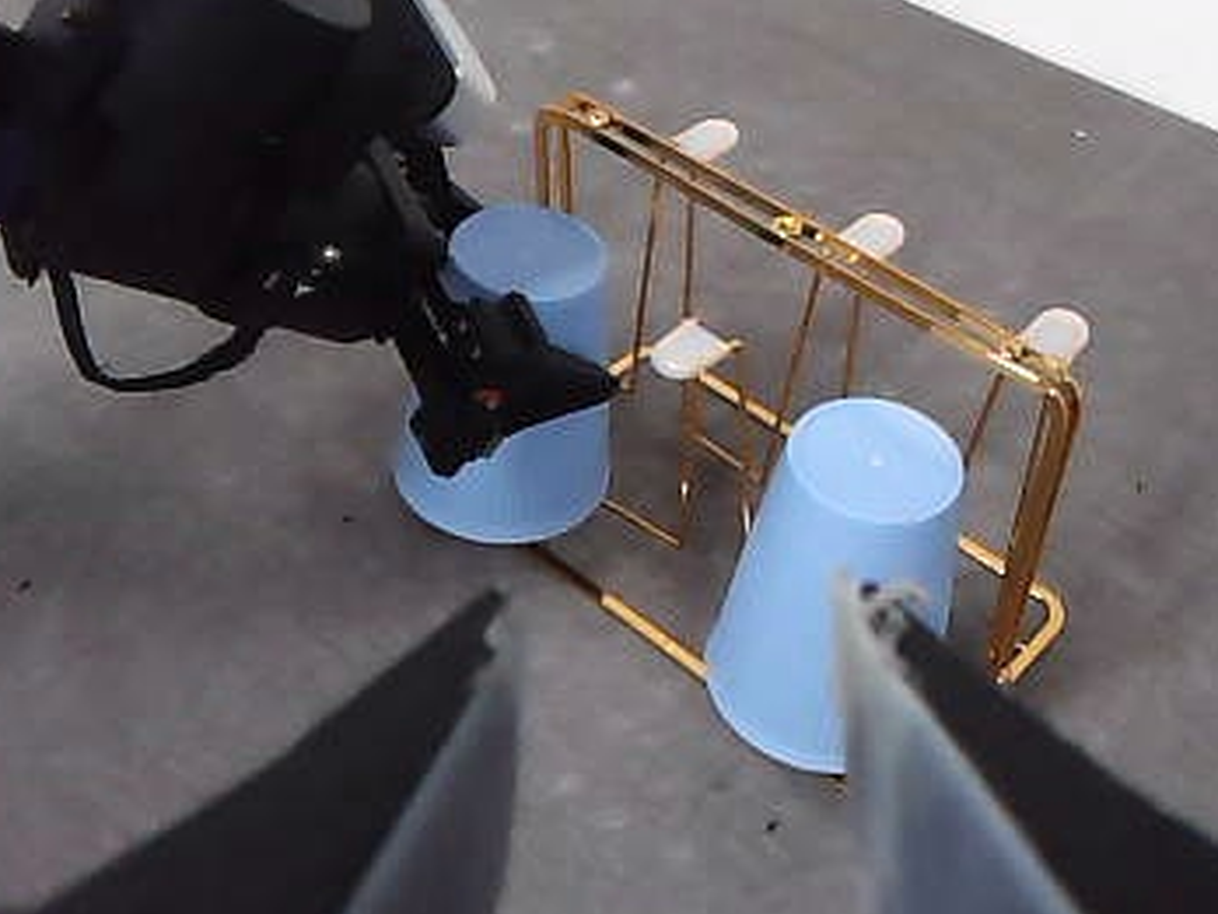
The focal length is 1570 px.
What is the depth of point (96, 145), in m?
0.415
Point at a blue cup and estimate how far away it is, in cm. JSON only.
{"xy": [862, 502], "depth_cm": 47.4}
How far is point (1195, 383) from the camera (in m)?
0.732
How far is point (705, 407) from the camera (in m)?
0.696
